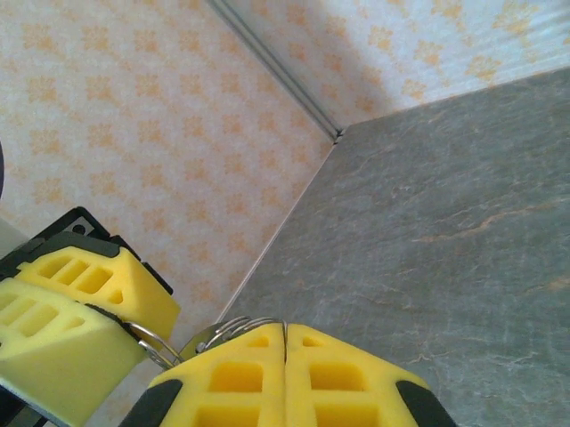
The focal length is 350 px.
the spot at (59, 360) camera range (centimeters) = 9.5
Distance (the spot at (158, 111), the spot at (400, 90)) (centimeters) = 51.2
the spot at (400, 90) vs the spot at (386, 344) farther = spot at (400, 90)
the spot at (103, 138) observed depth (centimeters) = 68.8
closer to viewer the spot at (125, 115) vs the spot at (436, 158) = spot at (436, 158)
range to the spot at (158, 111) (centimeters) = 73.8
straight-line distance the spot at (436, 158) to the spot at (103, 138) (centimeters) = 62.5
